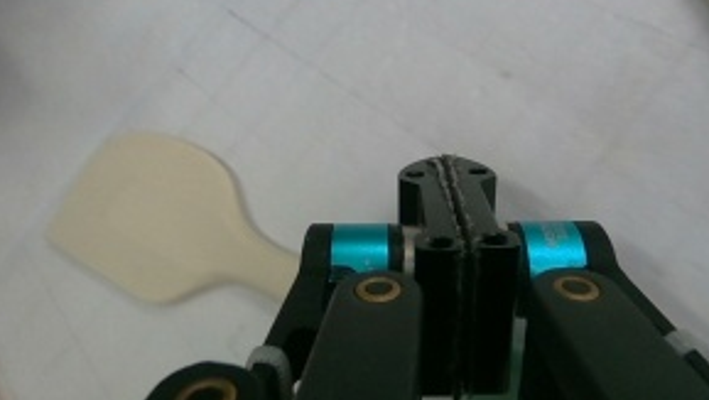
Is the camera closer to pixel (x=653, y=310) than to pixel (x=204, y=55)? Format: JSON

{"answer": true}

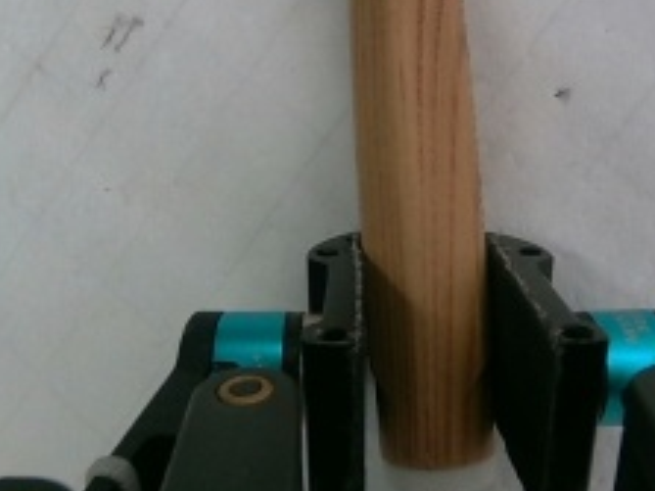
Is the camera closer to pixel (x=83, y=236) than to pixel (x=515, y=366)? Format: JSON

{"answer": false}

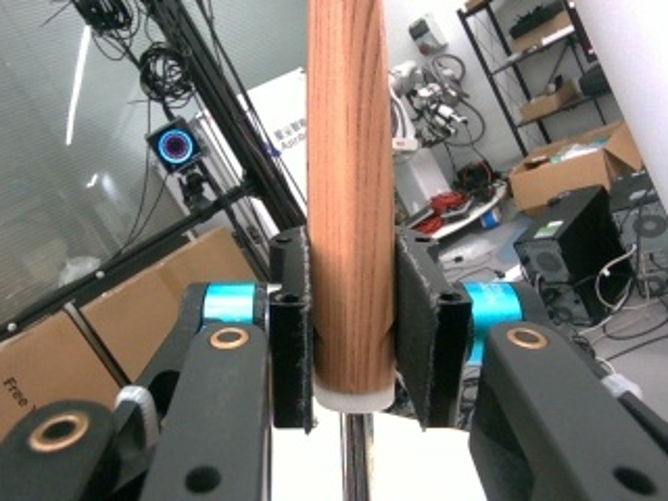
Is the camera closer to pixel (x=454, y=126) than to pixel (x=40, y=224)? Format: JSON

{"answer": false}

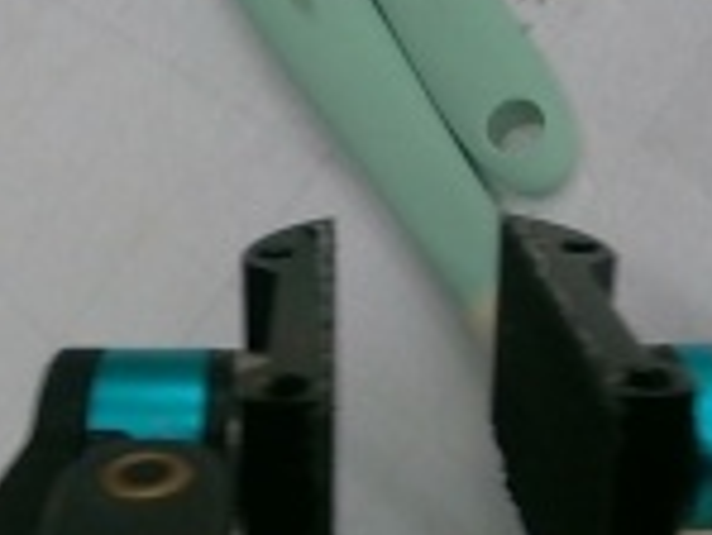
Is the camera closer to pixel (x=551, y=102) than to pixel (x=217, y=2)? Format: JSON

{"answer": true}

